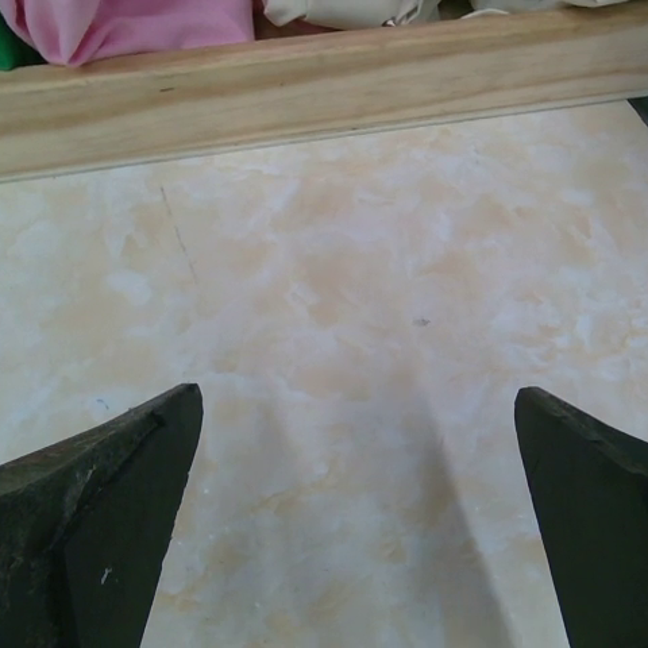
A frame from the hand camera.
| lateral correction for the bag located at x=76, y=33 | Left 116 millimetres. |
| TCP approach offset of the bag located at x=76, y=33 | 148 millimetres. |
